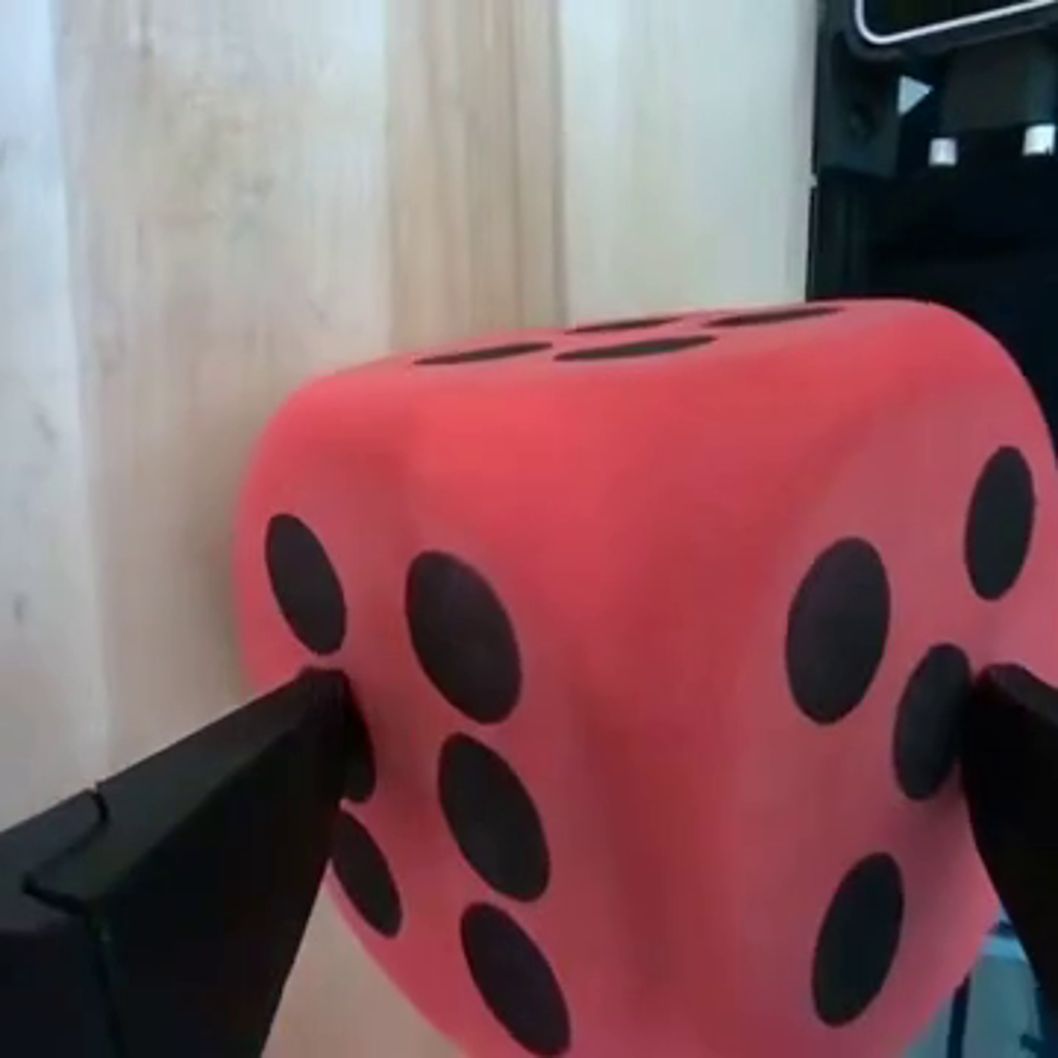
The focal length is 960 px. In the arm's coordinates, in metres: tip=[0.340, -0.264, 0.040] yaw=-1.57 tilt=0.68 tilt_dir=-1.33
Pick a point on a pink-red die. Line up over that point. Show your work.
Pink-red die: at (639, 662)
Going straight down, the gripper lands at: (648, 704)
Gap right in the picture ≈ -0.023 m
Gap up in the picture ≈ 0.016 m
Picture right, in the arm's axes = (cos(yaw), sin(yaw)) = (cos(-1.57), sin(-1.57)) = (0.001, -1.000)
Picture up, in the arm's axes = (-sin(yaw), cos(yaw)) = (1.000, 0.001)
Move = gap right * picture right + gap up * picture up = -0.023 * (0.001, -1.000) + 0.016 * (1.000, 0.001) = (0.016, 0.023) m
Target = tip + move = (0.340, -0.264) + (0.016, 0.023) = (0.356, -0.241) m
Distance to move = sqrt(0.016^2 + 0.023^2) = 0.028 m
Lined up already (within 0.02 m)? 0.028 >= 0.02, so no
